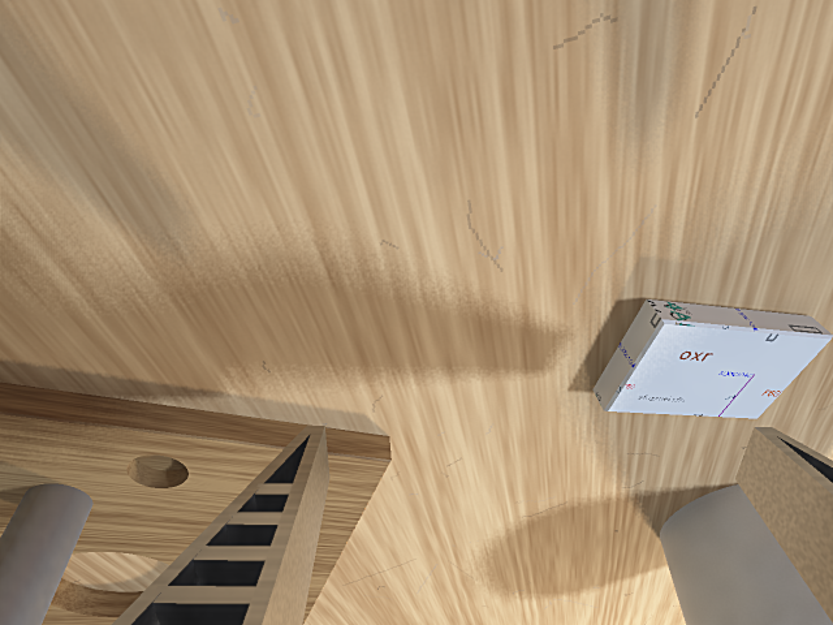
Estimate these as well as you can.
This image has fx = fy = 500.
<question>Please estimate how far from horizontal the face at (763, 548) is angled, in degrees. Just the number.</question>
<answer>80</answer>
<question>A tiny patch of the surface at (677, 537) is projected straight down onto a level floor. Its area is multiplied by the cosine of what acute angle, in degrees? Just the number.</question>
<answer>79</answer>
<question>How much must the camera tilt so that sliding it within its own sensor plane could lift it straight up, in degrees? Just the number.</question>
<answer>51</answer>
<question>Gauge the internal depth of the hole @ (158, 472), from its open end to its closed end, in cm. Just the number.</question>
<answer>0.6</answer>
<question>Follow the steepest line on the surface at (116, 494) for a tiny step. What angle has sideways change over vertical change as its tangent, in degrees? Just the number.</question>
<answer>90</answer>
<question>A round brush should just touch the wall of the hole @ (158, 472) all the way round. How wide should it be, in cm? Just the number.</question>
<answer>1.7</answer>
